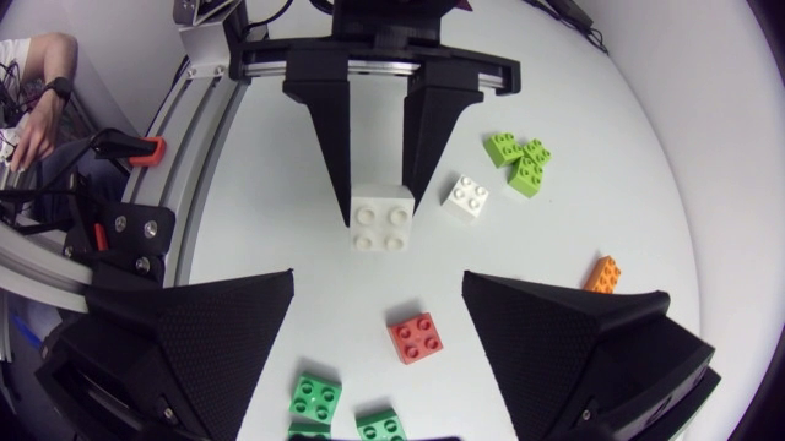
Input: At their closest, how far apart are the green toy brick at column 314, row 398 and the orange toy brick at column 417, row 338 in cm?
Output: 4.8 cm
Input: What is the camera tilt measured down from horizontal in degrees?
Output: 67 deg
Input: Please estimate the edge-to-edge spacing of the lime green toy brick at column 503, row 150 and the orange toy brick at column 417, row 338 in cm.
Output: 17.1 cm
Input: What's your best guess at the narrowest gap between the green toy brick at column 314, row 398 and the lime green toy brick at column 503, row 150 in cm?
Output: 25.2 cm
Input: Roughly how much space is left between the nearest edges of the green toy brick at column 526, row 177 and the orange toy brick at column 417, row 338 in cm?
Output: 16.0 cm
